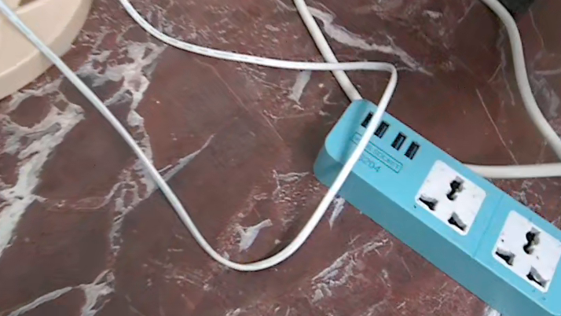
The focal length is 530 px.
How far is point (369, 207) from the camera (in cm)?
32.3
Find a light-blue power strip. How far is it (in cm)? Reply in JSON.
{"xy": [436, 205], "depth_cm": 30.8}
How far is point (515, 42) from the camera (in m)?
0.401
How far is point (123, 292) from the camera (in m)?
0.291
